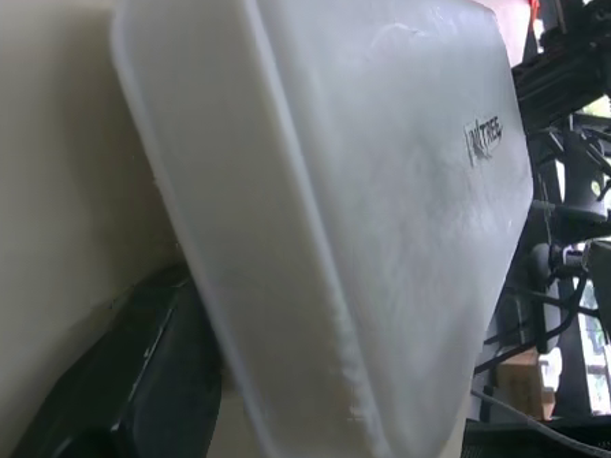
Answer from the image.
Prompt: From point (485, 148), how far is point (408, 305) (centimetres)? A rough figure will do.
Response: 8 centimetres

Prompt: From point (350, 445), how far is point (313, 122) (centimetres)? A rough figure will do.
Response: 4 centimetres

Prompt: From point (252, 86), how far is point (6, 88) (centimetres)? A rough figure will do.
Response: 4 centimetres

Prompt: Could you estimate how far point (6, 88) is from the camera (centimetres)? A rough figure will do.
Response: 8 centimetres

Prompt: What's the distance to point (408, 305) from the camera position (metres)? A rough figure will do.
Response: 0.08 metres

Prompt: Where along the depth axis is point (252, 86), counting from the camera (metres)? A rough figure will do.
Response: 0.06 metres

